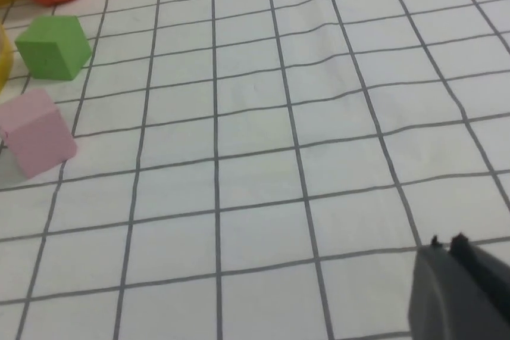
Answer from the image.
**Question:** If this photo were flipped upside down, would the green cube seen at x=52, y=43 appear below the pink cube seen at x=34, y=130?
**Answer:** yes

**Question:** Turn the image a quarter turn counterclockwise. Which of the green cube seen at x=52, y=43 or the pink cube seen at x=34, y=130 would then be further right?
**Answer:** the pink cube

